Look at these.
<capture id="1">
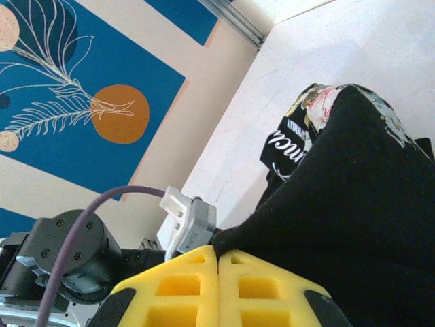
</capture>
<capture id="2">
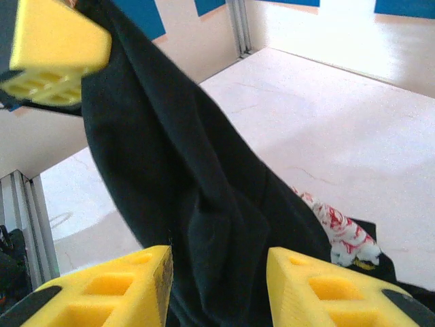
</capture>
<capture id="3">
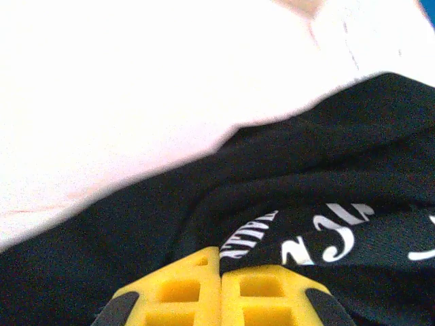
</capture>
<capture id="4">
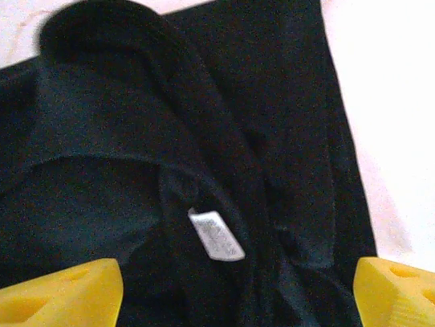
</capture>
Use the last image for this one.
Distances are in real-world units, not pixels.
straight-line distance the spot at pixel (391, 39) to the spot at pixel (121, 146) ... 0.151 m.
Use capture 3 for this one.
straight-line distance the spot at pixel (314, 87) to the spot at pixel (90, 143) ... 0.361 m.
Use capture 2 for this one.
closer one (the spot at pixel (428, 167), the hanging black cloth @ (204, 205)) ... The hanging black cloth @ (204, 205).
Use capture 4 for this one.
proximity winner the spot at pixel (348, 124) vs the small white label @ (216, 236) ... The small white label @ (216, 236).
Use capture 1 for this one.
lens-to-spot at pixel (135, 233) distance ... 0.811 m.
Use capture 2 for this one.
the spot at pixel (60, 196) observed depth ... 0.543 m.
